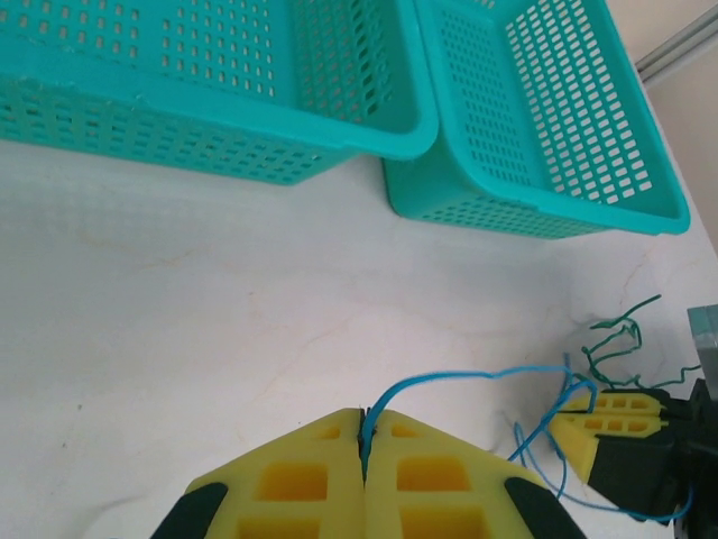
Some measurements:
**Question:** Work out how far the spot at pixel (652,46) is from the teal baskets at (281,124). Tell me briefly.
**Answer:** Roughly 82.3cm in a straight line.

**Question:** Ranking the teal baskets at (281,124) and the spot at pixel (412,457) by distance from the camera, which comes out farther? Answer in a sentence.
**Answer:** It would be the teal baskets at (281,124).

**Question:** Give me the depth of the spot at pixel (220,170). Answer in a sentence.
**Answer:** Its depth is about 25.7cm.

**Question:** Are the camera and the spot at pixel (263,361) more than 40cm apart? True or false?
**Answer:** False

